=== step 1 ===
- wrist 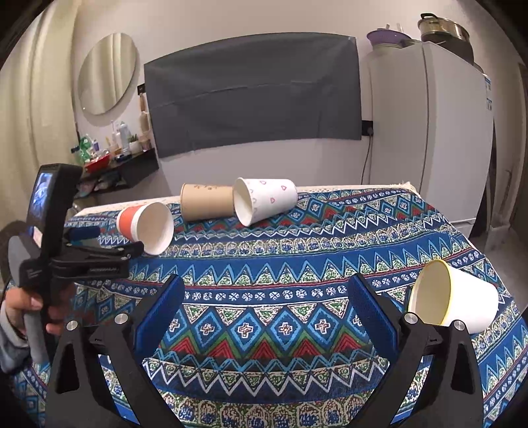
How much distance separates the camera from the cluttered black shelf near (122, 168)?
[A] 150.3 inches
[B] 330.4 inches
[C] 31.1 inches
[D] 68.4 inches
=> C
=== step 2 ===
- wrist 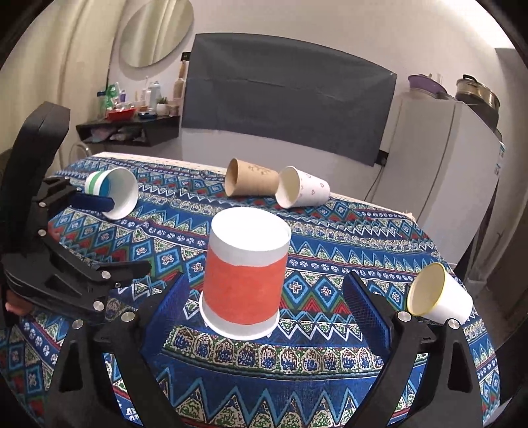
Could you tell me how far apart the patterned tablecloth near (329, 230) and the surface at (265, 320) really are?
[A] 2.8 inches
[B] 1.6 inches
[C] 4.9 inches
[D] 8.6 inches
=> D
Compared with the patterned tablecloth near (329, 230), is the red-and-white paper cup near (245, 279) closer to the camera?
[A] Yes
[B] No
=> A
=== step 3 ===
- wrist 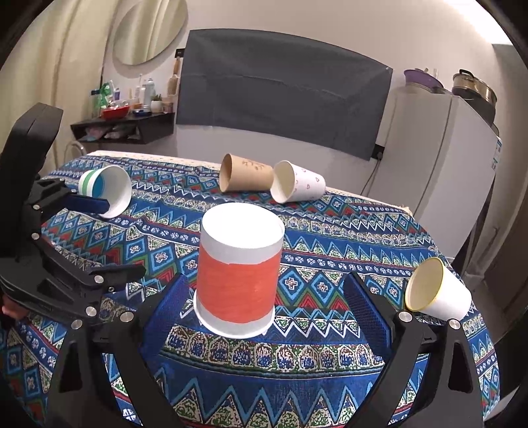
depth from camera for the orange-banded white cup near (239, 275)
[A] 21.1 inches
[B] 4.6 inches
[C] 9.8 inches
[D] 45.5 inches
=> B
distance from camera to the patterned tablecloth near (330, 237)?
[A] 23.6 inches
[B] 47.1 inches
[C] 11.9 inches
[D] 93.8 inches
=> C
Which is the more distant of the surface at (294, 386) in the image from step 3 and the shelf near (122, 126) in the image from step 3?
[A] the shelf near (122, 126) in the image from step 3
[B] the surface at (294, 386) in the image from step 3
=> A
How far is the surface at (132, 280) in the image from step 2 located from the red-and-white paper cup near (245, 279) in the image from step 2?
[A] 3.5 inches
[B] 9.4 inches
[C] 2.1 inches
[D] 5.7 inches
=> A
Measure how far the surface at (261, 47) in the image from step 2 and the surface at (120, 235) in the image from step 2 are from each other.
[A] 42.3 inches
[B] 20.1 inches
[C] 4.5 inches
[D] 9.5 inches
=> A
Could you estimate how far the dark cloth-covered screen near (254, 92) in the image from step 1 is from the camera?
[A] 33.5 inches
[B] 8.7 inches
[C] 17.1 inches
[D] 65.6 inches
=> A
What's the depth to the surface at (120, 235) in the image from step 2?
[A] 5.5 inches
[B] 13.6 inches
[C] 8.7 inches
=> C
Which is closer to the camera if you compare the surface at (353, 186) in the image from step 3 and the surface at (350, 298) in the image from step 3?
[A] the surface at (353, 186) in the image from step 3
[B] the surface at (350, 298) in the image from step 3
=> B
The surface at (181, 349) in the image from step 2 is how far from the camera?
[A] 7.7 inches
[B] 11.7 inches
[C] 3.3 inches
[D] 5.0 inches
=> D
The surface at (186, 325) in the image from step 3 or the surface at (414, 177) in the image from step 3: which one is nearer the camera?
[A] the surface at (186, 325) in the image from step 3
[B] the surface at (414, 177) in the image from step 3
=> A
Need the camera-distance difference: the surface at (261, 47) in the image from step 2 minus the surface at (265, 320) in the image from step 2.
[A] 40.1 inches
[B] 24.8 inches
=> B
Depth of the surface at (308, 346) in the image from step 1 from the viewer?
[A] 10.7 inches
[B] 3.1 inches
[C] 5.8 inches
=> C
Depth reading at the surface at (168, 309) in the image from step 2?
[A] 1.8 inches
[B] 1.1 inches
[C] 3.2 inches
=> C
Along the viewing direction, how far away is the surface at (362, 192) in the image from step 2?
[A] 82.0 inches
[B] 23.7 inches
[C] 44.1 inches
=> C
